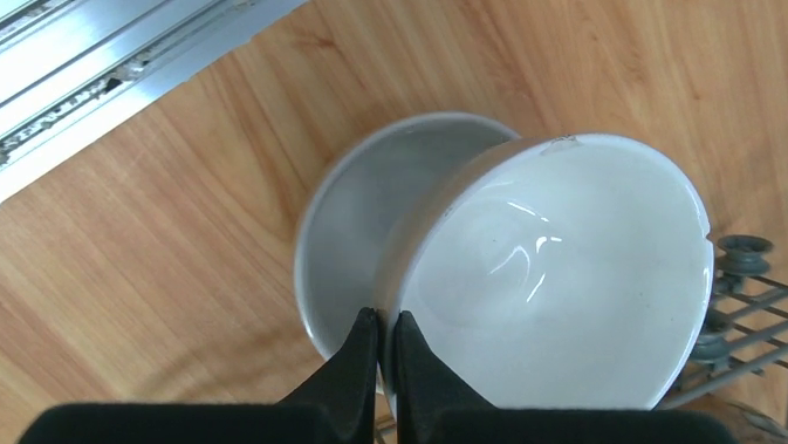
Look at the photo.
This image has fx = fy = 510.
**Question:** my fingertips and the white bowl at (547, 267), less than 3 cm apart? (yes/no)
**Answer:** No.

